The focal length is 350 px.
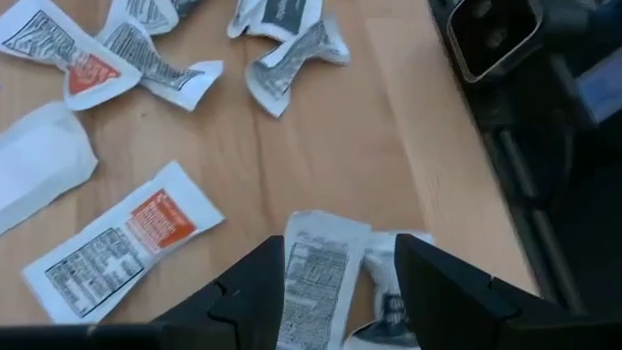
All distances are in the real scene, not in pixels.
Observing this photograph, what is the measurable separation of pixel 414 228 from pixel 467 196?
0.033 meters

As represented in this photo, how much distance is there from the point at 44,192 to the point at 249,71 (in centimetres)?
9.3

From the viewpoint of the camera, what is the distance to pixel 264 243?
0.099m

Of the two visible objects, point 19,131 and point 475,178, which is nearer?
point 19,131

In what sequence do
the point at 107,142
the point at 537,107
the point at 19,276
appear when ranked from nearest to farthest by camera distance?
1. the point at 19,276
2. the point at 107,142
3. the point at 537,107

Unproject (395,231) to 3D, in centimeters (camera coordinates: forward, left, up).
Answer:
(14.7, -3.6, -2.4)

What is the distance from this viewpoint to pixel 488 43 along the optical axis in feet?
0.543

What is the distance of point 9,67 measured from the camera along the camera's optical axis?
0.141 m

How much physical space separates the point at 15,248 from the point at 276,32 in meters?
0.137

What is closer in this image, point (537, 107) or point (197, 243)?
point (197, 243)

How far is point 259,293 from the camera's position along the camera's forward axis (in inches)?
2.79

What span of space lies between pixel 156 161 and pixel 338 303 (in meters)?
0.090

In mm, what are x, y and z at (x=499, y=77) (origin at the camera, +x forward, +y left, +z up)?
(167, -89, 46)

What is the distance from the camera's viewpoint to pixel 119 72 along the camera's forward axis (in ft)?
0.475

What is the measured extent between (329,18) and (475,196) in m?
0.117

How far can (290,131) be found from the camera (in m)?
0.156

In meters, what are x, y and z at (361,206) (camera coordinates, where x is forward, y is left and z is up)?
(0.149, -0.021, -0.013)

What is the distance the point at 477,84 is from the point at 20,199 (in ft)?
0.664

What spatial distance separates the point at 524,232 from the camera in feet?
0.528

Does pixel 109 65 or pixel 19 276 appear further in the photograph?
pixel 109 65

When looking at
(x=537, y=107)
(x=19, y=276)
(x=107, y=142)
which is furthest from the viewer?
(x=537, y=107)

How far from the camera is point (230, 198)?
139 millimetres

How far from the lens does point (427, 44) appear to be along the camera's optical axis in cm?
19.4
